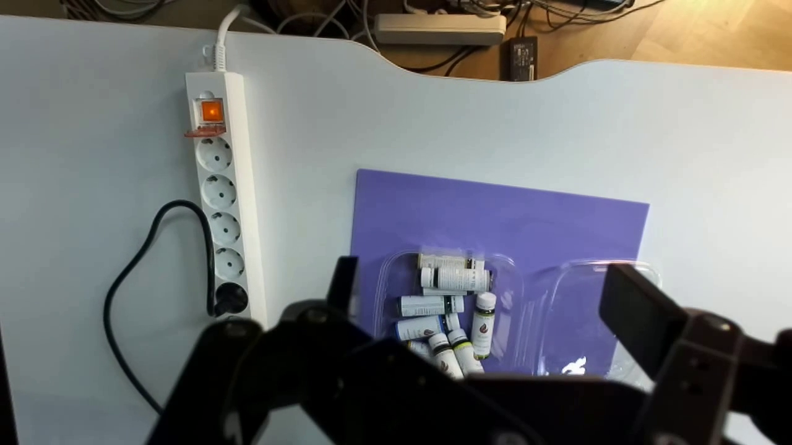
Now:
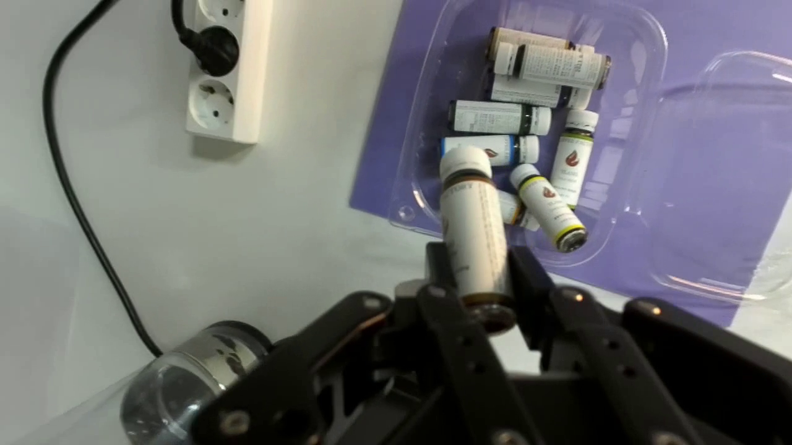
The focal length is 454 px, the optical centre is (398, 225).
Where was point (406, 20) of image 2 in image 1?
[356, 245]
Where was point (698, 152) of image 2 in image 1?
[563, 304]
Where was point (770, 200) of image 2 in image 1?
hidden
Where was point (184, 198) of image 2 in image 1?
hidden
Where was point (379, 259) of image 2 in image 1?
hidden
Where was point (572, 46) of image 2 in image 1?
[469, 262]
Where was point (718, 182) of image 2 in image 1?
[579, 320]
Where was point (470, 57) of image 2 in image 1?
[404, 263]
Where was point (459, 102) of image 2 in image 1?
[402, 303]
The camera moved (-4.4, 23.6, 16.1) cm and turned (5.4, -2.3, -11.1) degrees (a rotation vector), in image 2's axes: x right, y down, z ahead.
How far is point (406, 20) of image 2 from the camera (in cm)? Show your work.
Match in image 1: (356, 245)
Lens distortion: small
Without the rotation = (356, 245) rotated by (-5.4, 2.3, 11.1) degrees = (367, 281)
Disparity in y = 281 - 20 = 261 px
Pixels from centre = 281 - 225 = 56 px
Depth = (focal length * move down - pixels from centre * move ahead) / disparity = (454 * 23.6 - 56 * 16.1) / 261 = (10714.4 - 901.6) / 261 = 9812.8 / 261 = 37.6 cm
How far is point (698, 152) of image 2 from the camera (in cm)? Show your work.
Match in image 1: (563, 304)
Lens distortion: small
Without the rotation = (563, 304) rotated by (-5.4, 2.3, 11.1) degrees = (565, 384)
Disparity in y = 384 - 152 = 232 px
Pixels from centre = 384 - 225 = 159 px
Depth = (focal length * move down - pixels from centre * move ahead) / disparity = (454 * 23.6 - 159 * 16.1) / 232 = (10714.4 - 2559.9) / 232 = 8154.5 / 232 = 35.1 cm
